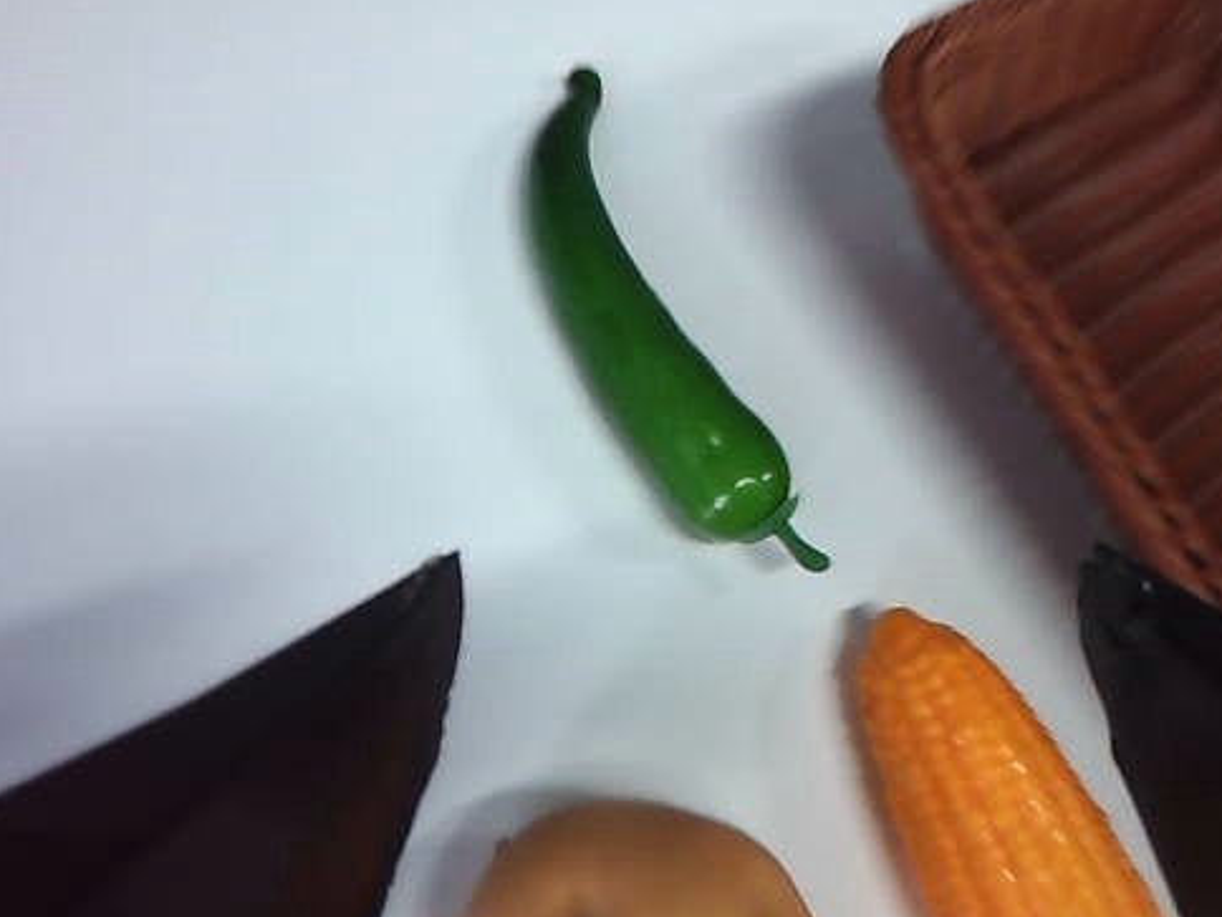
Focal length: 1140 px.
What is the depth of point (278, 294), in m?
0.307
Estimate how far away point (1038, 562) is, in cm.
36.9
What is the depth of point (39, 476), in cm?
26.3
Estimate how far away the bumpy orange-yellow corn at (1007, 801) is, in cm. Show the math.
Physical span: about 4.3 cm
Edges: (910, 859), (1066, 766)
Span in pixels = sqrt((1066 - 910)^2 + (859 - 766)^2) = 182 px
Distance from the camera = focal length * physical span / span in pixels = 1140 * 4.3 / 182 = 26.9 cm
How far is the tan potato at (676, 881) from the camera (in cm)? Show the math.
Physical span: about 6.1 cm
Edges: (480, 881), (791, 881)
Span in pixels = 791 - 480 = 311 px
Distance from the camera = focal length * physical span / span in pixels = 1140 * 6.1 / 311 = 22.4 cm
